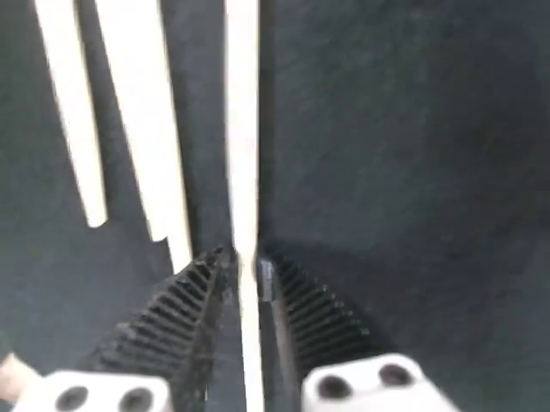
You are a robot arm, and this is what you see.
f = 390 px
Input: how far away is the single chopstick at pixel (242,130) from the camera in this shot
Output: 0.109 m.
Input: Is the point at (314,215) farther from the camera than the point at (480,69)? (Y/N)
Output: Y.
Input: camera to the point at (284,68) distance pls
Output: 0.103 m.
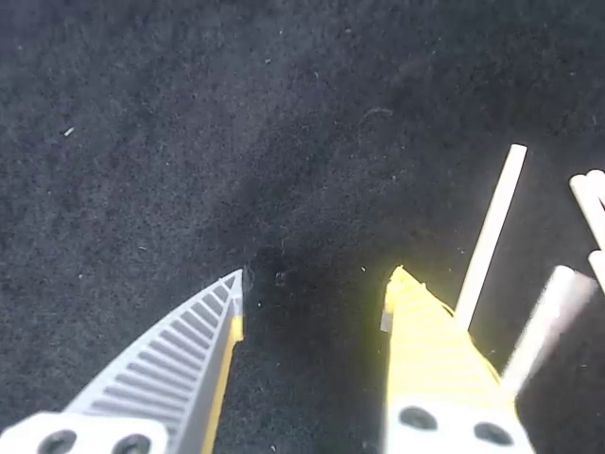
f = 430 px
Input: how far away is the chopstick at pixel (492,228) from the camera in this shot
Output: 0.144 m.
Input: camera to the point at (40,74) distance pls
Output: 0.129 m.
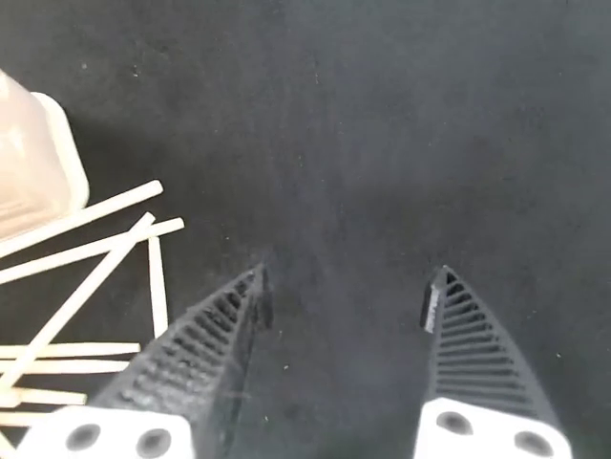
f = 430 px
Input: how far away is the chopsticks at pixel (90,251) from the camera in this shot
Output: 0.211 m.
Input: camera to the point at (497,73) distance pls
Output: 0.213 m.
